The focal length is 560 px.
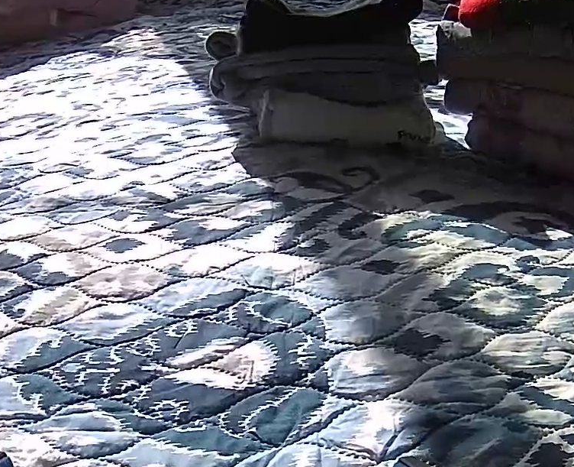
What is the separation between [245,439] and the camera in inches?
12.36

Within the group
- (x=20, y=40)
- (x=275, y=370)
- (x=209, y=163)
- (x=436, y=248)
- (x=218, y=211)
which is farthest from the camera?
(x=20, y=40)

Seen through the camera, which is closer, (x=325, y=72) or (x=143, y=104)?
(x=325, y=72)

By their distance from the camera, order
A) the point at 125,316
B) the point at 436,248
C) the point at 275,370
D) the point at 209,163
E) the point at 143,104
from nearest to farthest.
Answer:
the point at 275,370 → the point at 125,316 → the point at 436,248 → the point at 209,163 → the point at 143,104

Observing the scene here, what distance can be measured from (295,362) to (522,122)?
407 mm

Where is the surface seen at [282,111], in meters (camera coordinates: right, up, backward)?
(-0.003, 0.135, -0.619)

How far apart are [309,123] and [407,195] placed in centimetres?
14.5

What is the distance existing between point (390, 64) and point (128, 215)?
32.9 centimetres

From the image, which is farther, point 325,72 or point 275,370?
point 325,72

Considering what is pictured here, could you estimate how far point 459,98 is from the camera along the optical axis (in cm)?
63.2

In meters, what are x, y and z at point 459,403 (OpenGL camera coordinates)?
(0.109, -0.101, -0.331)

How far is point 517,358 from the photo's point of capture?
360mm

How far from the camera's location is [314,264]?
456 mm

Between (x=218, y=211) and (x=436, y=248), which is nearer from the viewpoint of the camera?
(x=436, y=248)

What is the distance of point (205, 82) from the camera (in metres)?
0.864

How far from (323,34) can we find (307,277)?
0.322m

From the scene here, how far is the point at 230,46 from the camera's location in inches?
25.50

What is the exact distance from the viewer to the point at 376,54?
612 millimetres

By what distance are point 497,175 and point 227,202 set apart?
0.293 metres

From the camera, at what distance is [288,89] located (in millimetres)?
638

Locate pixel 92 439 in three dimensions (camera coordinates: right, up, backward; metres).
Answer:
(-0.115, -0.122, -0.310)

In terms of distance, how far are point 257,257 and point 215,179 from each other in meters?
0.150

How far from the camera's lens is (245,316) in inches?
15.79
